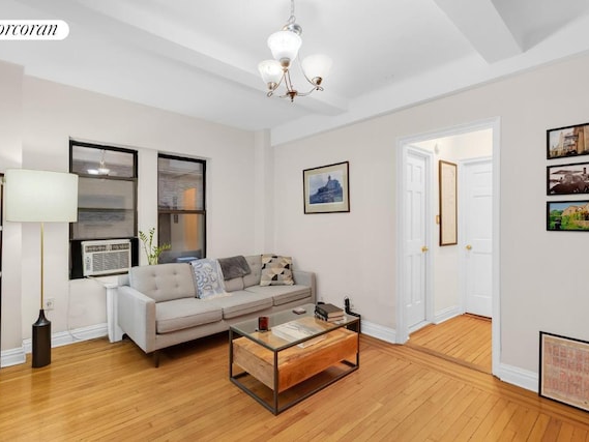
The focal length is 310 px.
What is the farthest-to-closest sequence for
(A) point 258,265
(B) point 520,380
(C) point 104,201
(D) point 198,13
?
(A) point 258,265 → (C) point 104,201 → (B) point 520,380 → (D) point 198,13

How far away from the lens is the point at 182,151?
4031 millimetres

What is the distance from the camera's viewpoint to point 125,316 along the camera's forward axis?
3.06m

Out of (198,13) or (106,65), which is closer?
(198,13)

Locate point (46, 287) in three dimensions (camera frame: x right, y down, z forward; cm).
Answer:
(-249, 66, 309)

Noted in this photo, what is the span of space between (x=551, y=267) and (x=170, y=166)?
4119 mm

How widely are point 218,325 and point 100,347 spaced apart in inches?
48.7

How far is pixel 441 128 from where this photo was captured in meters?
2.97

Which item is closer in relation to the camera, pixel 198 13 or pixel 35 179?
pixel 198 13

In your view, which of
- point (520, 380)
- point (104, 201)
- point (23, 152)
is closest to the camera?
point (520, 380)

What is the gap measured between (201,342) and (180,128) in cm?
262

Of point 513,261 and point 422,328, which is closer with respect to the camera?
point 513,261

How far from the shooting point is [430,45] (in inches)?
99.0

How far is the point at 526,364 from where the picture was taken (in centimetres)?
249

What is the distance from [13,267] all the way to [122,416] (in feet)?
5.75

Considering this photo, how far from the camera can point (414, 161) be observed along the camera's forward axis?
3.73m

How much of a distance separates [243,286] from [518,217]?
9.81 feet

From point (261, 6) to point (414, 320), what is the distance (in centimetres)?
351

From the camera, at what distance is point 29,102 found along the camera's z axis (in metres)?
2.97

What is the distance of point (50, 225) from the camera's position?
3089 millimetres

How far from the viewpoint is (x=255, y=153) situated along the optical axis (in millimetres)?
4843

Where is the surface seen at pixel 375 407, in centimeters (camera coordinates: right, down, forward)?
(57, 132, 224)

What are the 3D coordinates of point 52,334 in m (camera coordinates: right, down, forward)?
(-2.46, 1.15, 3.13)
